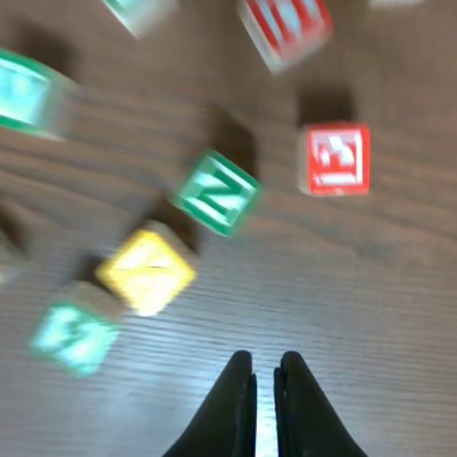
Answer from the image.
If a pointer landed on the block near (219, 194) when it was meant for the yellow cube near (146, 272), which direction would correct it, left or right?
left
Ranking the objects by how close they appear to the image's bottom edge, closest first, does the yellow cube near (146, 272) rank above the block near (219, 194)?
yes
From the camera's viewpoint, would 'go left of the block near (219, 194)' be a good hint for finding the yellow cube near (146, 272)?
yes
